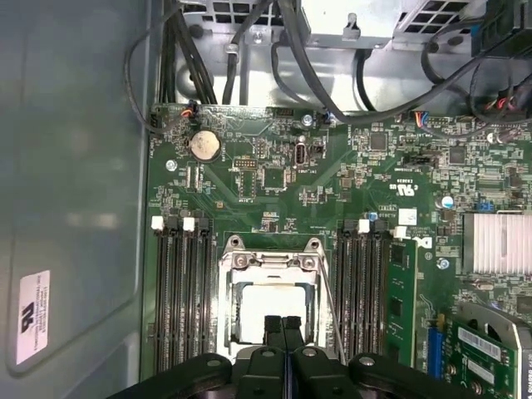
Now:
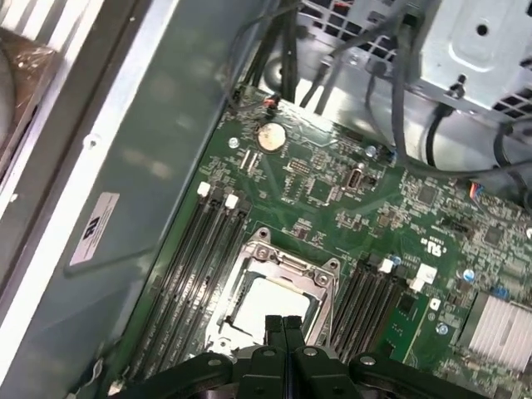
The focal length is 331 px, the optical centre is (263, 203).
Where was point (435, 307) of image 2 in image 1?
[429, 246]
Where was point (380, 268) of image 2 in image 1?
[359, 231]
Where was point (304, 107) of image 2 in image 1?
[229, 103]
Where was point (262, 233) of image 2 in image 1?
[234, 242]
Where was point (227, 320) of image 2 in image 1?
[232, 339]
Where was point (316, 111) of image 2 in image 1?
[241, 103]
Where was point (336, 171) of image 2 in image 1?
[281, 153]
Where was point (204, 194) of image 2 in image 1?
[160, 228]
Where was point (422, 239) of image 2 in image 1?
[391, 185]
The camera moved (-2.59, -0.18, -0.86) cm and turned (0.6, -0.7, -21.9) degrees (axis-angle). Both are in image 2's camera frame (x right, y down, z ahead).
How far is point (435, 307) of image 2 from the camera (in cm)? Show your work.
In image 1: (429, 246)
Lens distortion: small
With the camera's turn undone = (429, 246) rotated by (-0.6, 0.7, 21.9) degrees = (405, 310)
Disparity in x = 405 − 435 = -30 px
Pixels from centre = 405 − 263 = 142 px
Depth = (focal length × move right − pixels from centre × move ahead) / disparity = (331 × (-2.59) − 142 × (-0.86)) / (-30) = (-857.29 − (-122.12)) / (-30) = -735.17 / (-30) = 24.5 cm
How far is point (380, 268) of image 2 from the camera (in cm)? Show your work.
In image 1: (359, 231)
Lens distortion: small
With the camera's turn undone = (359, 231) rotated by (-0.6, 0.7, 21.9) degrees = (345, 269)
Disparity in x = 345 − 380 = -35 px
Pixels from centre = 345 − 263 = 82 px
Depth = (focal length × move right − pixels from centre × move ahead) / disparity = (331 × (-2.59) − 82 × (-0.86)) / (-35) = (-857.29 − (-70.52)) / (-35) = -786.77 / (-35) = 22.5 cm
